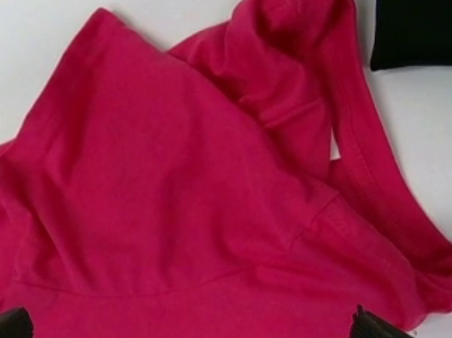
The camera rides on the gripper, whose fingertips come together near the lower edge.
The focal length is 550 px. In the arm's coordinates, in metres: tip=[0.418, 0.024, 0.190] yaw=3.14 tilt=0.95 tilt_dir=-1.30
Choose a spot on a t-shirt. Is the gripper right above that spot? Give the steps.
T-shirt: pixel (180, 237)
Spot straight below the gripper: (301, 295)
Gap right in the image ~ -0.069 m
Gap up in the image ~ 0.032 m
Image right, in the arm's axes = (cos(yaw), sin(yaw)) = (cos(3.14), sin(3.14)) = (-1.000, 0.002)
Image up, in the arm's axes = (-sin(yaw), cos(yaw)) = (-0.002, -1.000)
Move = gap right * image right + gap up * image up = -0.069 * (-1.000, 0.002) + 0.032 * (-0.002, -1.000) = (0.069, -0.032) m
New position = tip + move = (0.418, 0.024) + (0.069, -0.032) = (0.487, -0.008) m
Distance to move = sqrt(0.069**2 + (-0.032)**2) = 0.076 m
Lined up (within 0.02 m)? 0.076 >= 0.02, so no
